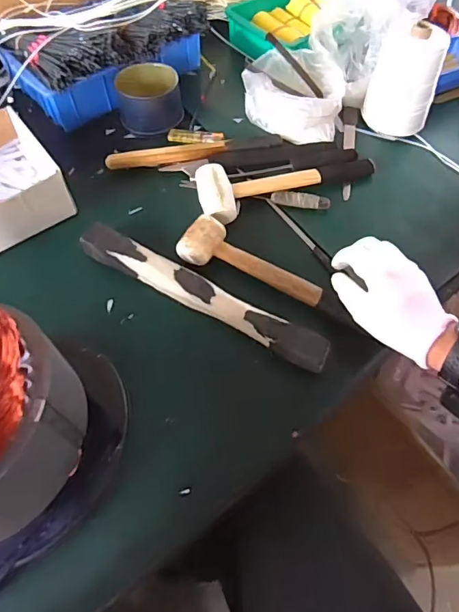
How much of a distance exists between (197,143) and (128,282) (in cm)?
23.9

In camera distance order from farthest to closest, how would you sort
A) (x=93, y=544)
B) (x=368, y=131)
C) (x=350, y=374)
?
(x=368, y=131), (x=350, y=374), (x=93, y=544)

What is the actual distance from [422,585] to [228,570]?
2.208ft

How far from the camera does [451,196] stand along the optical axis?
62.9cm

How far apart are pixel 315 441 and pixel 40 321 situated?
0.795 metres

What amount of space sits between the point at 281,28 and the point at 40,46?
1.453 ft

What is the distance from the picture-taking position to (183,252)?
569 mm

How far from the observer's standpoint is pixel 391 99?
0.657 m

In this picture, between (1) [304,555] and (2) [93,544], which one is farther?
(1) [304,555]

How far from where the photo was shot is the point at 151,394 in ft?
1.707

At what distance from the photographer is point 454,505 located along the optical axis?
2.646 ft

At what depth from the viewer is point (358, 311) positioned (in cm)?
49.2

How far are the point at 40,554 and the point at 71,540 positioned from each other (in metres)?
0.024

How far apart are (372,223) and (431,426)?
17.60 inches

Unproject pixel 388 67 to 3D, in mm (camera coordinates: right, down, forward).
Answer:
(243, -364, 620)

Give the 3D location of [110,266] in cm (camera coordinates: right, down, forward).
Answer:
(-14.4, -5.9, 59.1)

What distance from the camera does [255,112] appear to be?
0.700 m

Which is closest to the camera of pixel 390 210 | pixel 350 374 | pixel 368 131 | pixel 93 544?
pixel 93 544

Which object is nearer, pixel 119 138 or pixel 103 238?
pixel 103 238

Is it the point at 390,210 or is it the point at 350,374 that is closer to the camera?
the point at 350,374

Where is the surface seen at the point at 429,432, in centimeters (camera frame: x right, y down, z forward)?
(37.3, 21.5, 90.5)

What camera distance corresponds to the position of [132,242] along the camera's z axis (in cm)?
58.0

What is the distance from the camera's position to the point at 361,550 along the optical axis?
63.3 centimetres
